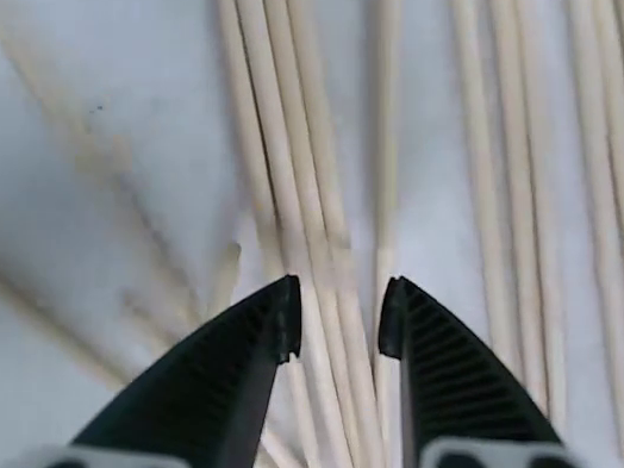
Q1. which is nearer, pixel <373, 441> or pixel <392, 155>
Answer in a sentence.
A1. Pixel <392, 155> is the nearer one.

Q2. distance from camera to pixel <220, 222>? Tell me briefly.
A2. Roughly 0.143 m from the viewpoint.

Q3. Depth reading at pixel <6, 448>? Tell me briefly.
A3. Depth: 0.158 m.

